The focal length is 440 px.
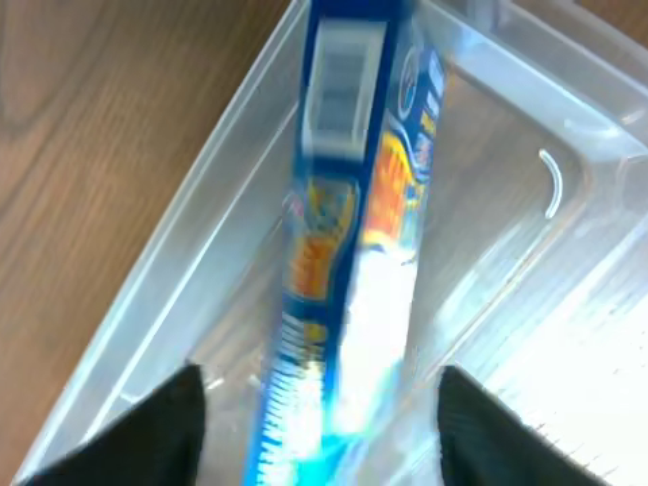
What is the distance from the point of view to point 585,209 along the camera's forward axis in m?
0.20

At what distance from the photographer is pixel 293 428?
0.13 metres

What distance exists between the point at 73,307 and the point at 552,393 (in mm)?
299

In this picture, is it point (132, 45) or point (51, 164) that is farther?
point (51, 164)

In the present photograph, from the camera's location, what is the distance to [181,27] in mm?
247

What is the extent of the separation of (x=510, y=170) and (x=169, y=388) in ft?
0.60

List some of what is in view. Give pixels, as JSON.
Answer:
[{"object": "pack", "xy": [359, 203]}]

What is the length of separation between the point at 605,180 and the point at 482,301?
79 mm

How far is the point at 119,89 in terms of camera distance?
0.26 metres

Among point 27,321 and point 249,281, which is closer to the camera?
point 249,281

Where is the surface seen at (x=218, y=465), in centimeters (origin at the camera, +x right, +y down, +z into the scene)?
(-6.9, 14.4, 28.3)

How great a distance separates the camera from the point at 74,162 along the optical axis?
0.922ft

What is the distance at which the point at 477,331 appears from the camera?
0.22 meters

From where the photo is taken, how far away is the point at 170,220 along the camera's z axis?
267mm

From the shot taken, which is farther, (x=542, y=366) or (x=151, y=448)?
(x=542, y=366)

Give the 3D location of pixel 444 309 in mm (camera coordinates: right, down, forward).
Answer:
(63, 35, 227)

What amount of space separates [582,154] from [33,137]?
1.068 ft

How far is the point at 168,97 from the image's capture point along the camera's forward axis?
0.840ft
